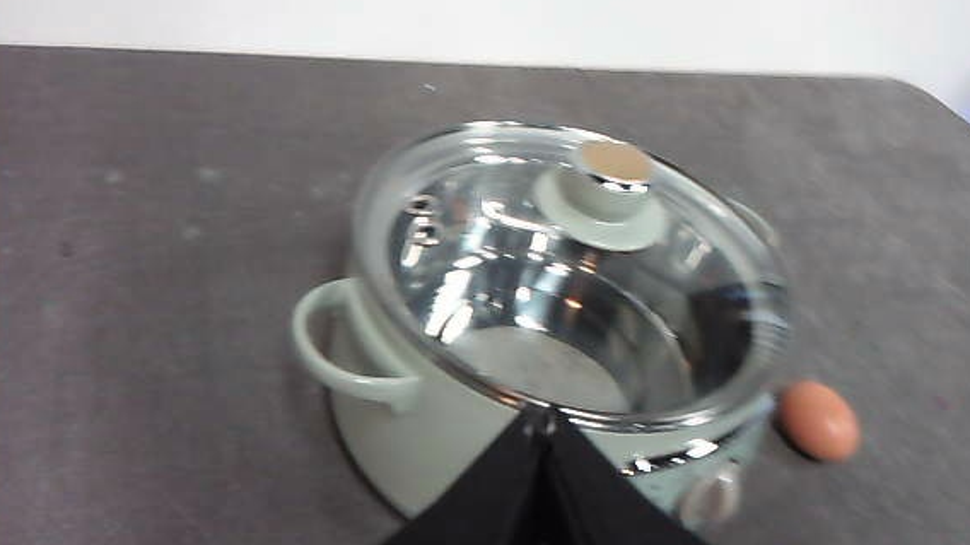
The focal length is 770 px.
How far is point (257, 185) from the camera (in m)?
0.607
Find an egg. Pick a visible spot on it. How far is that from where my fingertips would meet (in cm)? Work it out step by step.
Where the fingertips would meet: pixel (539, 431), depth ~ 13.3 cm
Egg: pixel (820, 422), depth ~ 50.8 cm
Ahead = object depth - fingertip depth = 50.8 - 13.3 = 37.5 cm
Right of the fingertips ~ 18.3 cm
Down from the fingertips ~ 7.0 cm
Straight-line distance = sqrt(ahead**2 + right**2 + down**2) = sqrt(37.5**2 + 18.3**2 + 7.0**2) = 42.3 cm
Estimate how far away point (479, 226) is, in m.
0.485
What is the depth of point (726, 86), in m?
0.967
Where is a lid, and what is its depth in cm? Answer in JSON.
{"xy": [571, 275], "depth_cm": 52.4}
